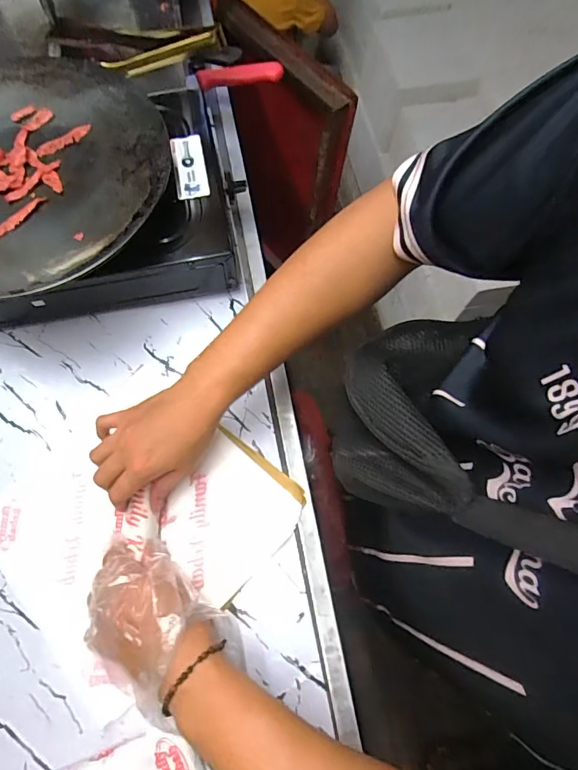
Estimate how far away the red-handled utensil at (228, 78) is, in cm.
65.0
